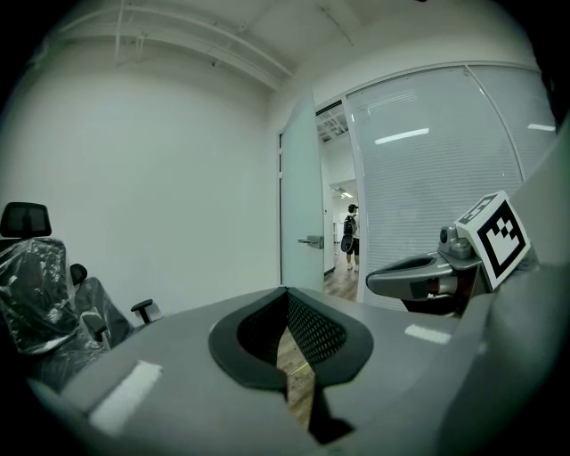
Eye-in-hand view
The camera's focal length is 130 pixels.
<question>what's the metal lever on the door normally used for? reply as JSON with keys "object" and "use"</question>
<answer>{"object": "door handle", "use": "opening and closing the door"}</answer>
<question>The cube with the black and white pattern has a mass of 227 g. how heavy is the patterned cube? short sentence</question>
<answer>The patterned cube has a mass of 227 g.</answer>
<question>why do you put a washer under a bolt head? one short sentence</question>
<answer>A washer spreads the clamping load and protects the surface underneath.</answer>
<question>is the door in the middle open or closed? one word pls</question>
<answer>Open</answer>
<question>The lever handle at pixel <312, 240> — depth?</question>
<answer>Approximately 0.791 meters.</answer>
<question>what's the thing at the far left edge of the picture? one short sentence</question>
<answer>It's an office chair with a black headrest, covered in clear plastic.</answer>
